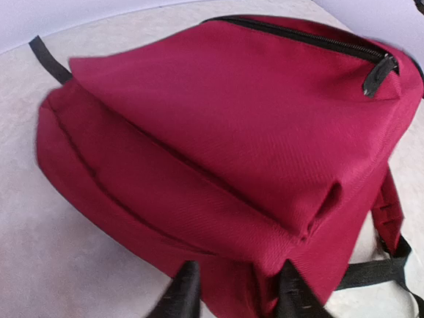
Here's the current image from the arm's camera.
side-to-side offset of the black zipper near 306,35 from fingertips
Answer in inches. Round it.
It's 2 in to the right.

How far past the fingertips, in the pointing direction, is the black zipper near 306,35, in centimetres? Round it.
14 cm in the pointing direction.

